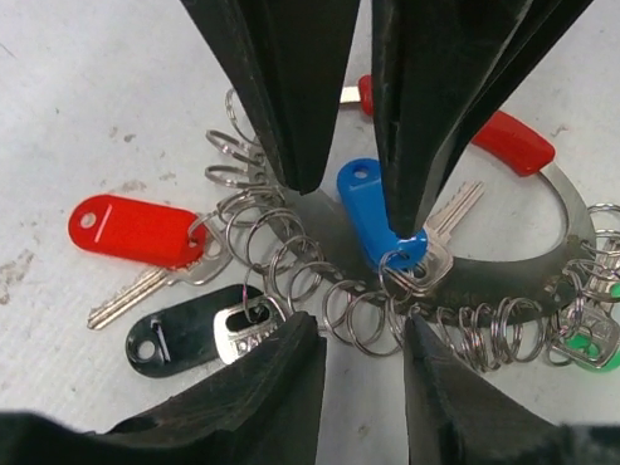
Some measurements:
1. tcp to the red key at pixel column 120, row 226 along the approach axis, how far
A. 0.046 meters B. 0.095 meters
A
2. How far sideways must you move the gripper to be aligned with the red key at pixel column 120, row 226?
A. 0.085 meters to the left B. 0.085 meters to the right
A
3. How far must the jaws travel forward to reach the level of the blue-headed key at pixel column 360, row 174?
A. 0.073 meters B. 0.111 meters
A
